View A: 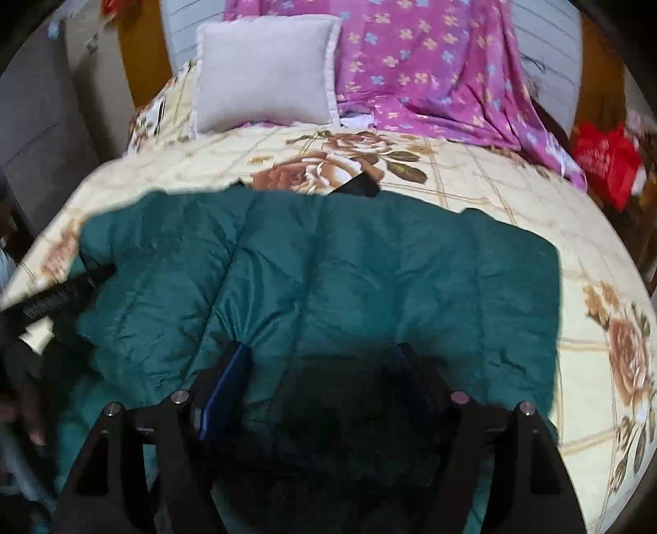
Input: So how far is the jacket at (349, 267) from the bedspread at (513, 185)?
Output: 37.7 centimeters.
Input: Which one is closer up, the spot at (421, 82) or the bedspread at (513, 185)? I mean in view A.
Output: The bedspread at (513, 185).
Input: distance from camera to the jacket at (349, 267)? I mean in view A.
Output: 14.8 centimeters.
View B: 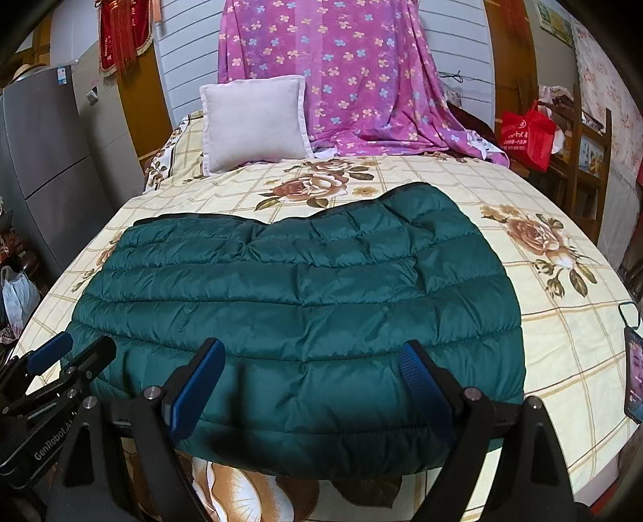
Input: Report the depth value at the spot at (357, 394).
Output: 11.8 centimeters.
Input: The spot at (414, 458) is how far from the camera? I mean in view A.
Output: 7.9 centimeters.
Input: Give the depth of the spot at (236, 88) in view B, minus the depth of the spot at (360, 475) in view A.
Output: 61.8 centimeters.
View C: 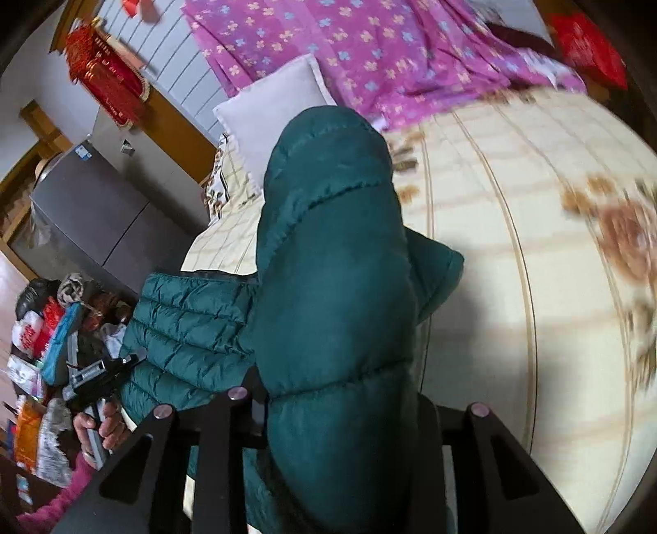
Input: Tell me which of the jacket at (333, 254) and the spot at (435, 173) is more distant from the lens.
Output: The spot at (435, 173).
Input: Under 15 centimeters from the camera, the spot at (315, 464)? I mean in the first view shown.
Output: Yes.
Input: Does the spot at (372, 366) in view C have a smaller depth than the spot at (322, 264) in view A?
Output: Yes.
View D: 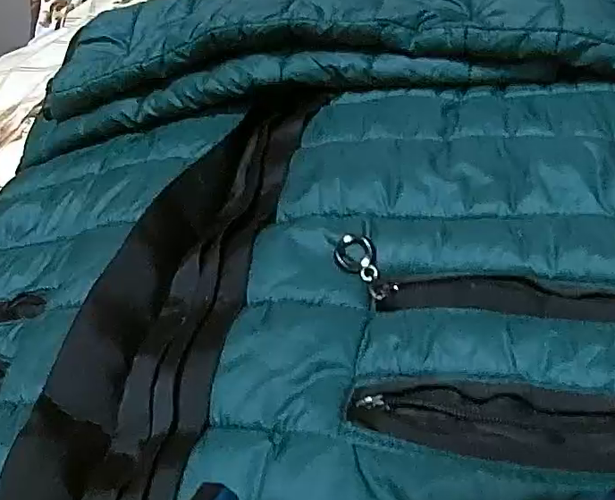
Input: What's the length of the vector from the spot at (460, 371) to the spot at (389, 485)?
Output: 3.9 centimeters.
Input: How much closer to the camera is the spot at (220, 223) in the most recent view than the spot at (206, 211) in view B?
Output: 29.7 centimeters.
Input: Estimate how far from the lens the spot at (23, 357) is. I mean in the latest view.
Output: 20.4 centimeters.
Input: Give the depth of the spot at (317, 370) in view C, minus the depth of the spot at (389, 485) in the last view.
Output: -6.2 centimeters.
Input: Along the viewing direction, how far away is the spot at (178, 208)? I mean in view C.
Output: 167.6 centimeters.
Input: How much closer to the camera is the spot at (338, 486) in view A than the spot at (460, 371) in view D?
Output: 7.1 centimeters.
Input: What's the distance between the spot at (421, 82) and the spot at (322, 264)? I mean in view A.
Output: 76.9 centimeters.
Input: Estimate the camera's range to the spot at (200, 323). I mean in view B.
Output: 14.8 centimeters.
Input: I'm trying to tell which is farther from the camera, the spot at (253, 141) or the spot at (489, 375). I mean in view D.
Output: The spot at (253, 141).
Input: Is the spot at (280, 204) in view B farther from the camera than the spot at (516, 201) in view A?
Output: Yes.
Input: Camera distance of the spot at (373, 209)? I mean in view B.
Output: 24.6 centimeters.
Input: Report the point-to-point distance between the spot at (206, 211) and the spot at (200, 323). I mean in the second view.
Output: 44.8 centimeters.
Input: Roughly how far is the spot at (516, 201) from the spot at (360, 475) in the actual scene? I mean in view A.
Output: 38.8 centimeters.
